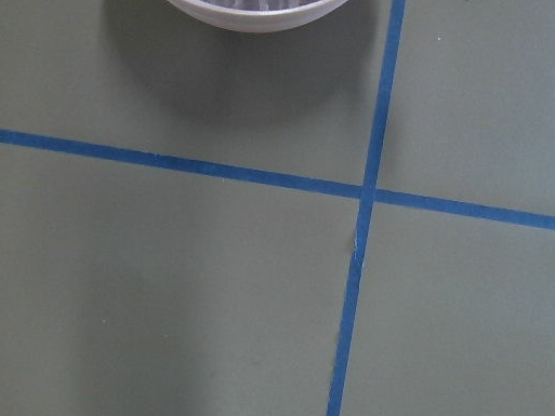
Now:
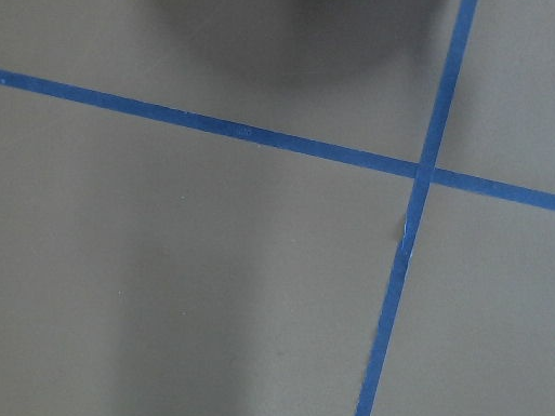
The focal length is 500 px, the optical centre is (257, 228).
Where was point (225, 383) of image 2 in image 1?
[208, 395]
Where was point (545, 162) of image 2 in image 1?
[466, 178]
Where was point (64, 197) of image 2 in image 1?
[47, 237]
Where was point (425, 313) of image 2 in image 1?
[379, 315]
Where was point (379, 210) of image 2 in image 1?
[332, 228]
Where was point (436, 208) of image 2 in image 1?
[380, 223]
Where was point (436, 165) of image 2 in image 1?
[377, 187]
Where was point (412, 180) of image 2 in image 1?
[358, 201]
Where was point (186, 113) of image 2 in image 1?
[156, 155]
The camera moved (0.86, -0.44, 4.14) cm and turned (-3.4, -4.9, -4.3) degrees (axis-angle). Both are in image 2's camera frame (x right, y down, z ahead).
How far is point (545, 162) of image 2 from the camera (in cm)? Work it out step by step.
In image 1: (466, 178)
Lens distortion: small
With the camera's turn undone = (466, 178) rotated by (3.4, 4.9, 4.3) degrees = (524, 163)
Shift in x = 524 - 545 = -21 px
Pixels from centre = 524 - 257 = 267 px
Depth = (focal length * move right - pixels from centre * move ahead) / shift = (500 * 0.86 - 267 * 4.14) / (-21) = (430 - 1105.38) / (-21) = -675.38 / (-21) = 32.2 cm
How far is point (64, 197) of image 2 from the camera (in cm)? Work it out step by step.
In image 1: (47, 237)
Lens distortion: small
With the camera's turn undone = (47, 237) rotated by (3.4, 4.9, 4.3) degrees = (96, 194)
Shift in x = 96 - 64 = 32 px
Pixels from centre = 96 - 257 = -161 px
Depth = (focal length * move right - pixels from centre * move ahead) / shift = (500 * 0.86 - (-161) * 4.14) / 32 = (430 - (-666.54)) / 32 = 1096.54 / 32 = 34.3 cm
